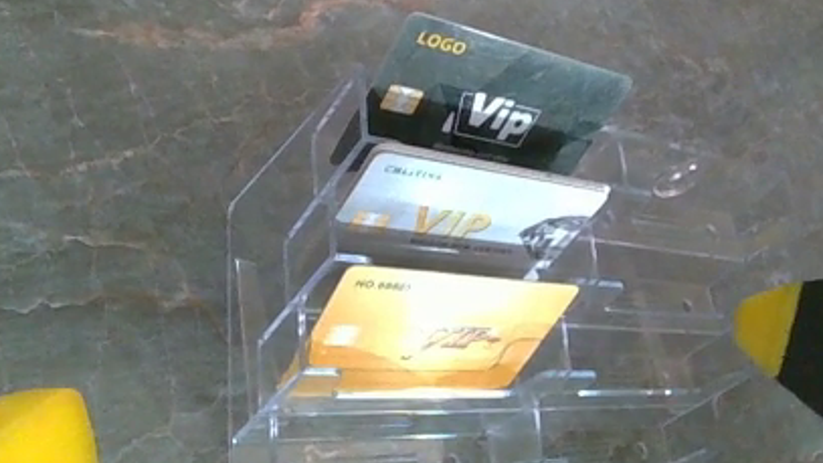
how far r the fingers from the stand at pixel (658, 352)
Report lengths in millimetres. Leave out the unit.

304

